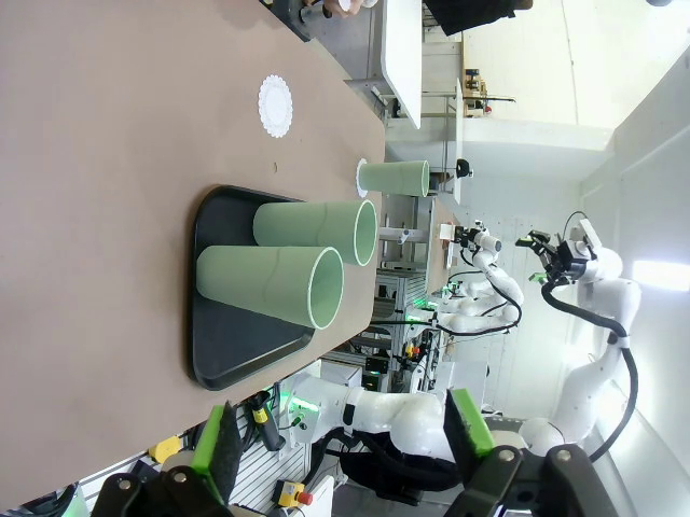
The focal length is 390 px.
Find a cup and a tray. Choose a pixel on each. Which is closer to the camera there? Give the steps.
Cup: at (291, 284), depth ≈ 37.2 cm
Tray: at (233, 341), depth ≈ 52.2 cm
Compare the depths: 37.2 < 52.2
Closer to the camera: cup
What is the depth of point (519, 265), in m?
4.86
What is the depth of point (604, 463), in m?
2.57
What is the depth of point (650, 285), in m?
2.46
